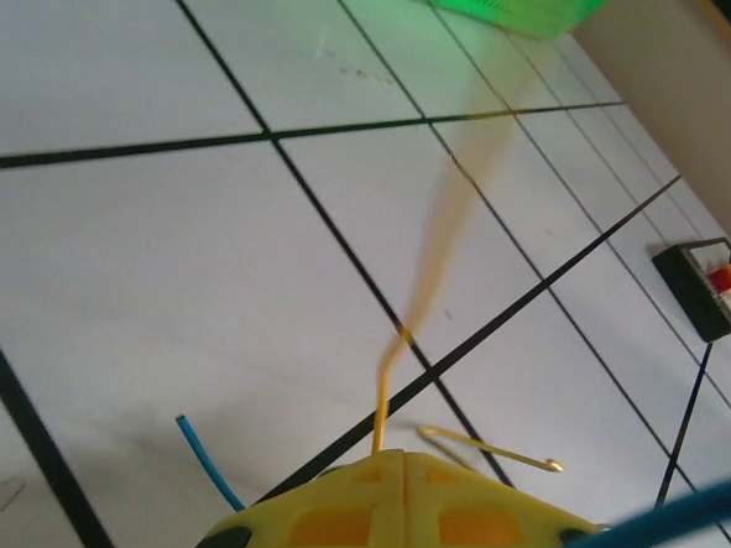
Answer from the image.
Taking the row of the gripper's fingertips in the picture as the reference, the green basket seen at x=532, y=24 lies above it.
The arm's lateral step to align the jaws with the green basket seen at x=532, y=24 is 11.1 centimetres right.
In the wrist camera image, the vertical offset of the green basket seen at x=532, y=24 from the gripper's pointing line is 9.8 centimetres up.
